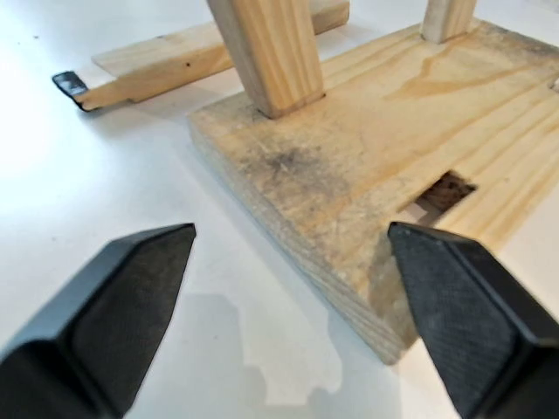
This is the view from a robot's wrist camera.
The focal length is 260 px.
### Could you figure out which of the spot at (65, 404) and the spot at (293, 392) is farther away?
the spot at (293, 392)

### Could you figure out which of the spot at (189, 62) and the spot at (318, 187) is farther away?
the spot at (189, 62)

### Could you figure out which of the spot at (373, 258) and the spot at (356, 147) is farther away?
the spot at (356, 147)

